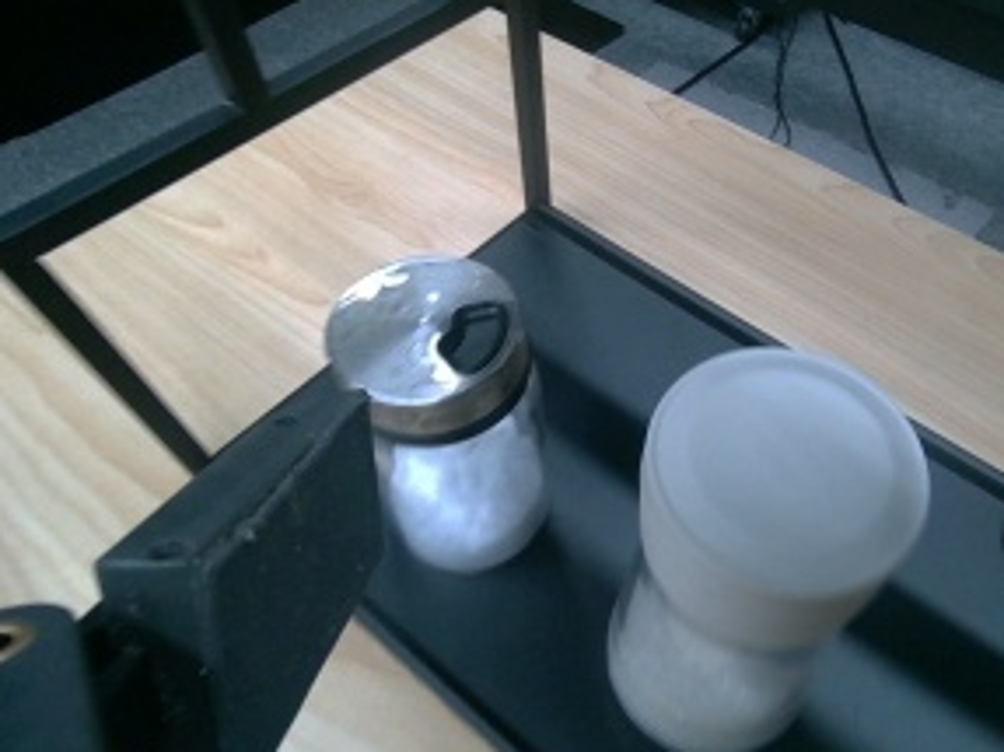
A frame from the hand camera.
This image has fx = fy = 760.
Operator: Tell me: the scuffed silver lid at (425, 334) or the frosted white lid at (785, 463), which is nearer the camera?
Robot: The frosted white lid
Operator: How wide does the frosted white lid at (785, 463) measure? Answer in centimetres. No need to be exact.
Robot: About 5 centimetres
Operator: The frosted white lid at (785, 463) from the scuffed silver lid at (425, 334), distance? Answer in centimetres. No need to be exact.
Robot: About 10 centimetres
